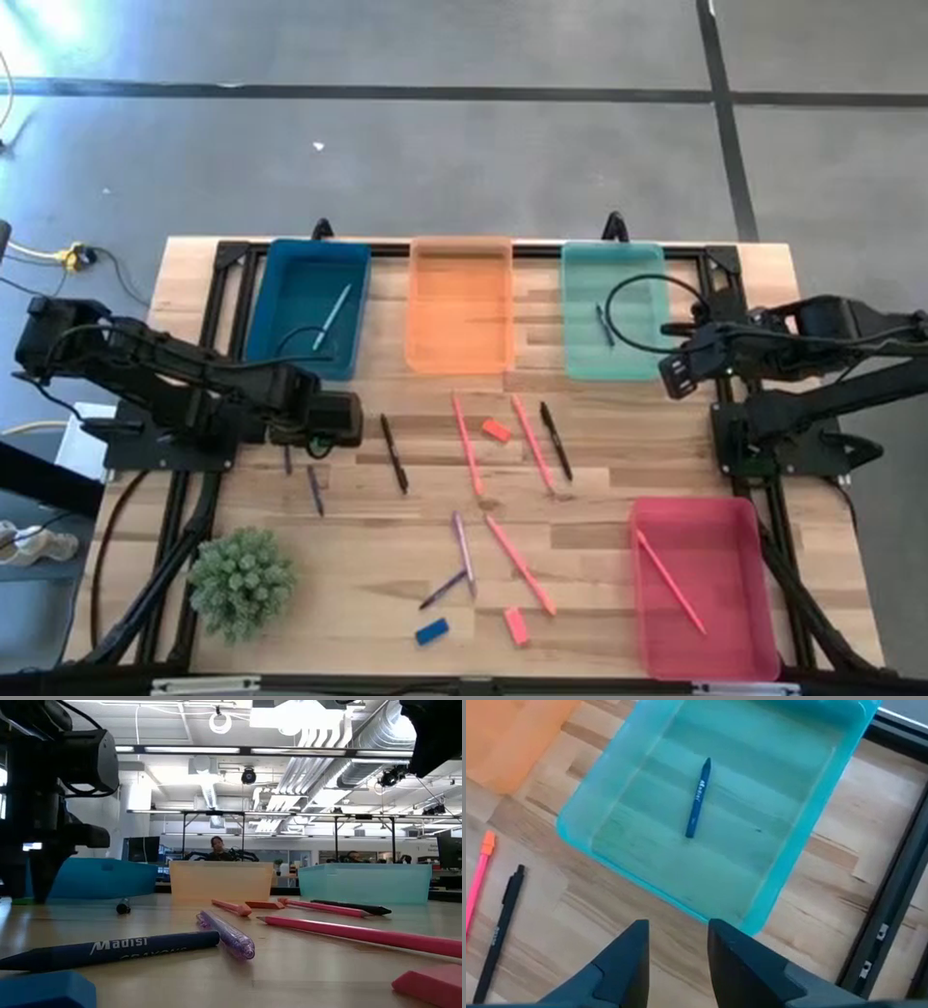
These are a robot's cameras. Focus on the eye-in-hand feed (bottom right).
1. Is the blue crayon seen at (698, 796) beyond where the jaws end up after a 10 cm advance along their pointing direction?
yes
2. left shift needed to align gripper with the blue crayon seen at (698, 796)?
no
